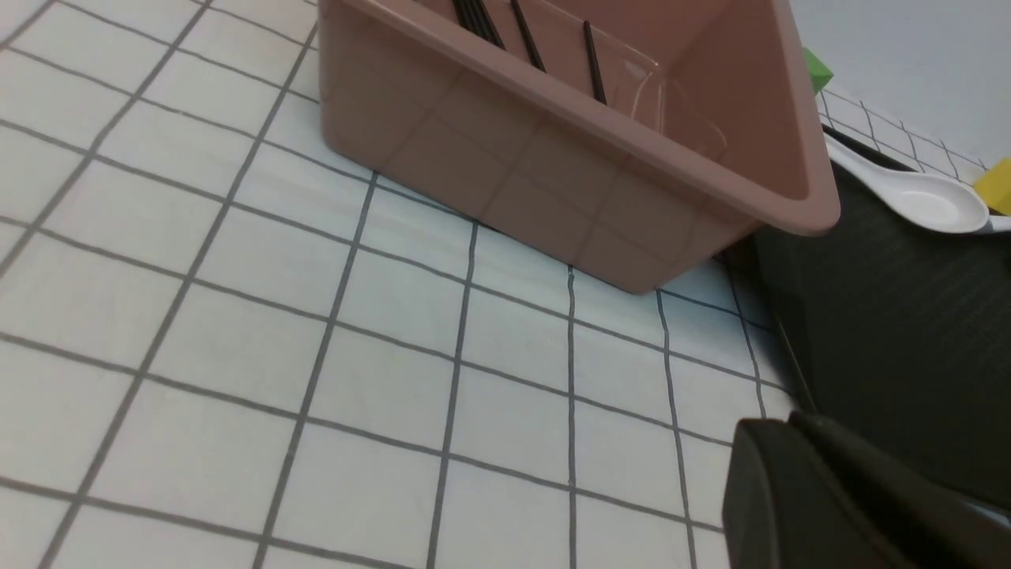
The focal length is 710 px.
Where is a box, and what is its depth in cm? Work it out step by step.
Location: (553, 174)
Opposite edges: (330, 146), (824, 146)
Size in pixels = 824 − 330 = 494 px
Real size ≈ 21.2 cm
Distance = focal length × real size / size in pixels = 710 × 21.2 / 494 = 30.5 cm
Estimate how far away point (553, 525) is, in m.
0.24
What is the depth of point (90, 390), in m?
0.20
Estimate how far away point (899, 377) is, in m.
0.38
